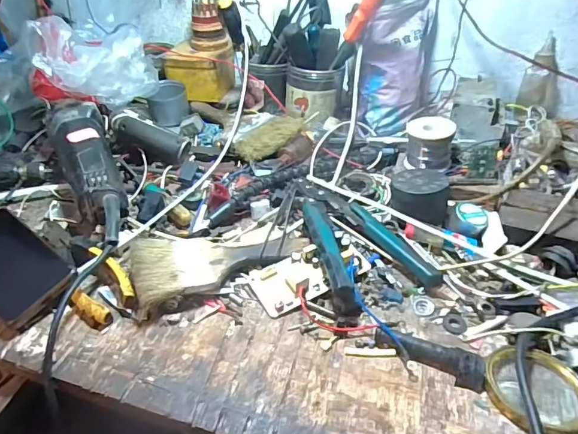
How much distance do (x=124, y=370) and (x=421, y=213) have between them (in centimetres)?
34.2

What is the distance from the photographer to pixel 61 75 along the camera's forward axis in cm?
50.4

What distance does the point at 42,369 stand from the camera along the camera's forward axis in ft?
1.100

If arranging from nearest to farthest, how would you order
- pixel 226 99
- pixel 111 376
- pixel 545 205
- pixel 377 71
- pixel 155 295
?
pixel 111 376 → pixel 155 295 → pixel 545 205 → pixel 377 71 → pixel 226 99

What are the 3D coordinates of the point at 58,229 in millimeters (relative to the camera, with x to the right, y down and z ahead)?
(-256, 14, 453)

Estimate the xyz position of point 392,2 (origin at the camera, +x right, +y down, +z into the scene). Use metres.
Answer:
(0.132, -0.282, 0.597)

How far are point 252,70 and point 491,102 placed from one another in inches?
12.57

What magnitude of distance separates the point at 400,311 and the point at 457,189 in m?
0.180

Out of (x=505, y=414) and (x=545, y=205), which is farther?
(x=545, y=205)

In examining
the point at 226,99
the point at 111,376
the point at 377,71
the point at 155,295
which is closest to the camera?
the point at 111,376

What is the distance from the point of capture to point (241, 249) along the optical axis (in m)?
0.441

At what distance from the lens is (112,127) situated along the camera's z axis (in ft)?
1.847

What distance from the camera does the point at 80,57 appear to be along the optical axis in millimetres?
547

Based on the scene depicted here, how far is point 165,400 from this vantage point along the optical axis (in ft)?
1.080

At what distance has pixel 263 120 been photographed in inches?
24.50

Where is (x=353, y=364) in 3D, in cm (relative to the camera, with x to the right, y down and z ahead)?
(5.0, 12.0, 37.0)

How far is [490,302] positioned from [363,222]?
135 mm

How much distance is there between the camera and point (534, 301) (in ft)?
1.374

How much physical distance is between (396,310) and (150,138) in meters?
0.361

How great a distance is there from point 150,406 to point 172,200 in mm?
243

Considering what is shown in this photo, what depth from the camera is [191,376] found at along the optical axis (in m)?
0.349

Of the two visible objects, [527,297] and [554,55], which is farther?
[554,55]

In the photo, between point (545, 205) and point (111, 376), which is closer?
point (111, 376)
